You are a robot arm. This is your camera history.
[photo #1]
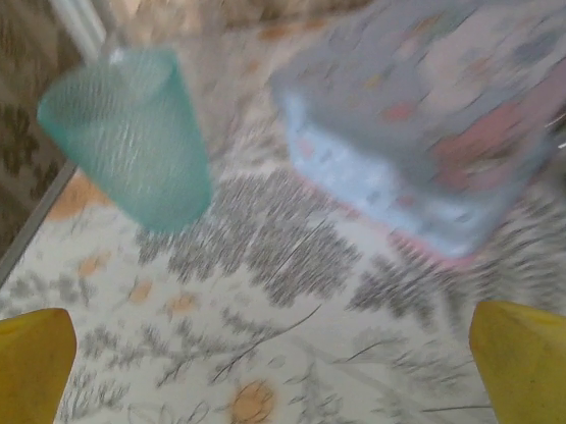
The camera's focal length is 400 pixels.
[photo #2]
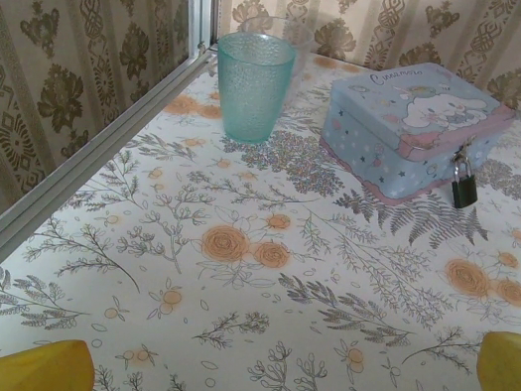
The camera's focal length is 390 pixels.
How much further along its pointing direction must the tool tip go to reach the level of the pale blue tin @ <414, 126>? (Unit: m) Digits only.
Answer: 0.296
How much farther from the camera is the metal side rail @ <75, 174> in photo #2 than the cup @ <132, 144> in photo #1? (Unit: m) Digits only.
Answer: 0.177
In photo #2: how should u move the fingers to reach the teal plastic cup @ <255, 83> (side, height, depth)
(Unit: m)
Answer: 0.024 left / 0.024 up / 0.314 forward
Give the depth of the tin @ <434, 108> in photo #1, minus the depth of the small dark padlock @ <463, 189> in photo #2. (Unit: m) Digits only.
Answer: -0.224
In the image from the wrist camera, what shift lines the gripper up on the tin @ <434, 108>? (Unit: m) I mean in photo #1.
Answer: 0.073 right / 0.024 up
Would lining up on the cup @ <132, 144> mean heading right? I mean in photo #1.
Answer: No.
